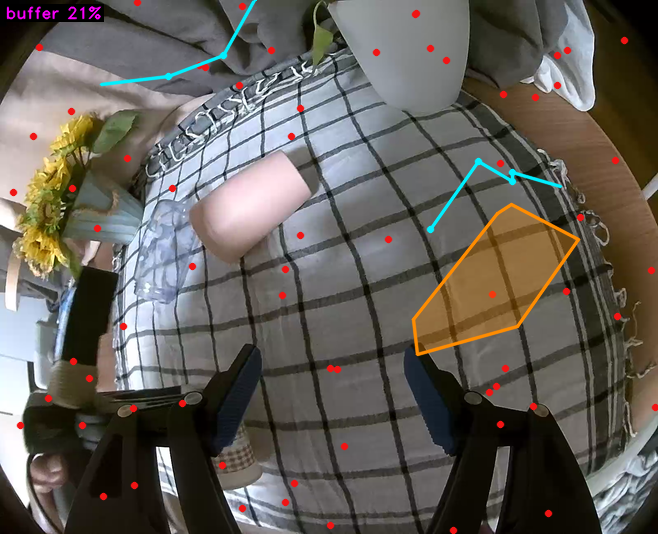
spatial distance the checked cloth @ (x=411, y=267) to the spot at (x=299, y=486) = 23.2 centimeters
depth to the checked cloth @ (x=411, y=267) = 20.2 centimeters
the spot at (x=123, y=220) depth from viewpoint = 35.4 centimeters
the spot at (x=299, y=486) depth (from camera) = 18.6 centimeters
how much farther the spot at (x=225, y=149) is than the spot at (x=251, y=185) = 13.0 centimeters
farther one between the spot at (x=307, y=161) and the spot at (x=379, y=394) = The spot at (x=307, y=161)
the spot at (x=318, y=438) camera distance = 19.4 centimeters
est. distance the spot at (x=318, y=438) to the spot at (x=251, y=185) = 23.4 centimeters
